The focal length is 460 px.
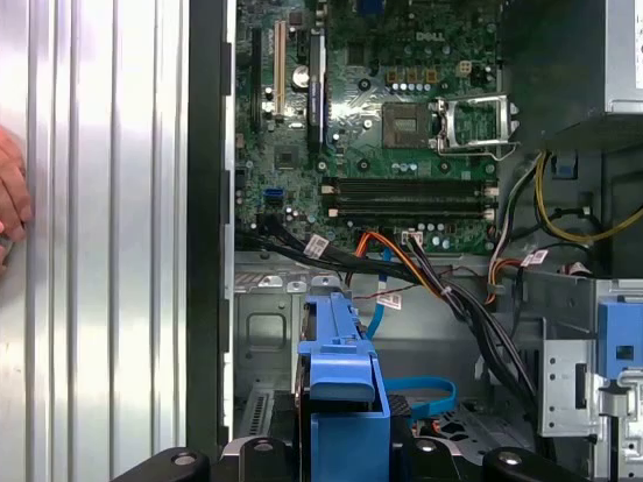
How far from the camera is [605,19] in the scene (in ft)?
0.970

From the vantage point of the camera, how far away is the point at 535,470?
0.108m

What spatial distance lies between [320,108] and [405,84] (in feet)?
0.338

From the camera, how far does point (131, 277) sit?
0.437 m

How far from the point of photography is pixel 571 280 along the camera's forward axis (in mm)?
311

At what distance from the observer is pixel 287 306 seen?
442 millimetres

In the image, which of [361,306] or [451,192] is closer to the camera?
[361,306]

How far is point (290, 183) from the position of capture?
1.395 ft

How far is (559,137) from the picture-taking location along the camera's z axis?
1.210 ft

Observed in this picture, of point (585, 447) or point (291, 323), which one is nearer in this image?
point (585, 447)

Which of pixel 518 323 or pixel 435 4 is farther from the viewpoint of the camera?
pixel 435 4

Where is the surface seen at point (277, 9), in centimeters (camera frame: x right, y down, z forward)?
(-4.1, -21.5, 42.5)

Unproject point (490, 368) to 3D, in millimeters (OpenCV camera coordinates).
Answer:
(121, 91, 333)

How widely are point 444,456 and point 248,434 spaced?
0.847 feet

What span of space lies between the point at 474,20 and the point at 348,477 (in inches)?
17.08

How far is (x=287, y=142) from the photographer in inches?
16.75

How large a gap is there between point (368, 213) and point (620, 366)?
0.718 ft
